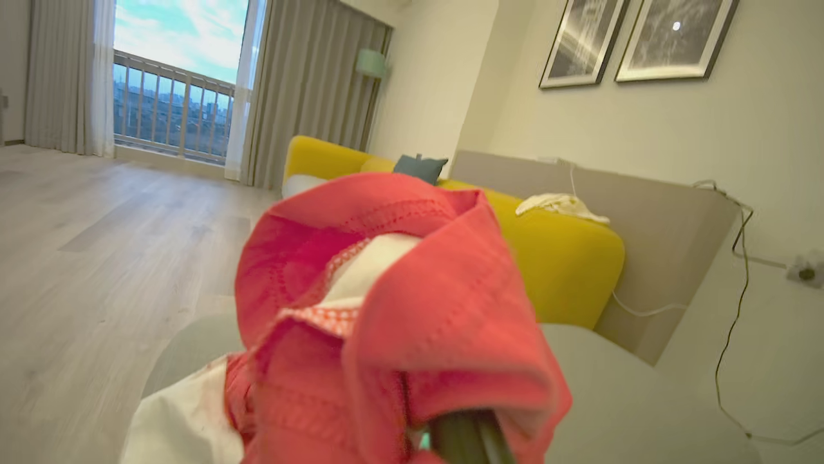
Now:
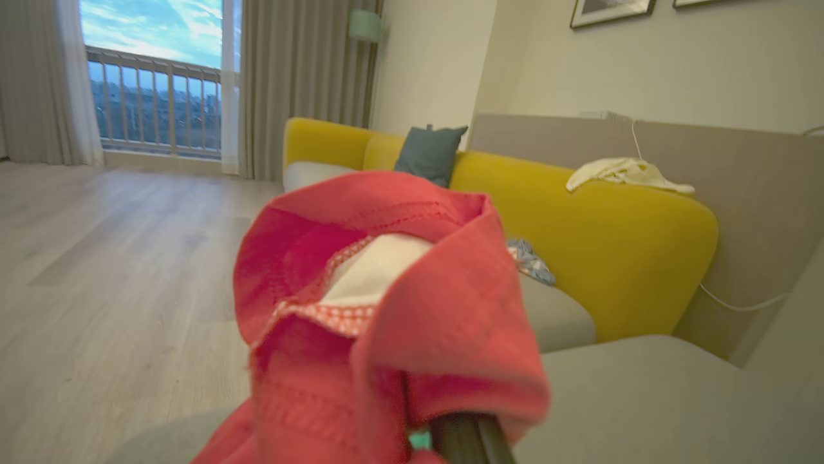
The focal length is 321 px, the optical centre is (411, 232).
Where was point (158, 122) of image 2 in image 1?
[170, 125]
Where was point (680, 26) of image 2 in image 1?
[619, 97]
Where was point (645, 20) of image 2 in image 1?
[594, 89]
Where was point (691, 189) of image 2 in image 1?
[607, 220]
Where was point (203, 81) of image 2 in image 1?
[218, 93]
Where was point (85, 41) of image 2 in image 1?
[114, 45]
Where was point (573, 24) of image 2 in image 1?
[541, 86]
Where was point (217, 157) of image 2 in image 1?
[221, 163]
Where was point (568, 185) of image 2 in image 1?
[516, 211]
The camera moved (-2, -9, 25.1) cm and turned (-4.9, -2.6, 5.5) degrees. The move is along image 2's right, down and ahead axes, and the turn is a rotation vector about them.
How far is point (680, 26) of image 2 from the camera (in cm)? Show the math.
In image 1: (619, 97)
Lens distortion: too large to triangulate
Estimated depth: about 124.7 cm
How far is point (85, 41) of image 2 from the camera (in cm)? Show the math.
In image 1: (114, 45)
Lens distortion: too large to triangulate
Estimated depth: about 245.2 cm
